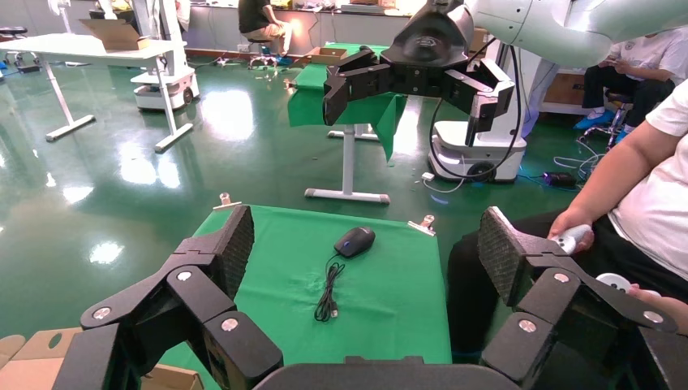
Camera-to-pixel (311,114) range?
201.2 centimetres
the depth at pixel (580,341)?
10.1 centimetres
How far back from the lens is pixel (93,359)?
7.7 centimetres
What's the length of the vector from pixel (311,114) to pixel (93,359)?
200.8 centimetres
